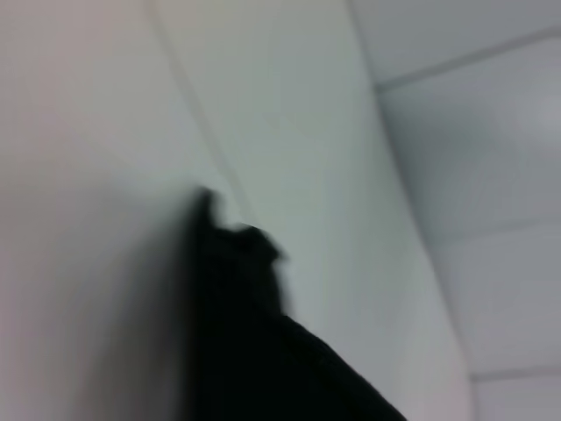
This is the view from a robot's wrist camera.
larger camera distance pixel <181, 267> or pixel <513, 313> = pixel <513, 313>
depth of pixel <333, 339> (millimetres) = 487
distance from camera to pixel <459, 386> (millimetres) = 1069
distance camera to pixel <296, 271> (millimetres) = 446
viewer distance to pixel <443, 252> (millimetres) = 1051
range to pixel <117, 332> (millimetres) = 240
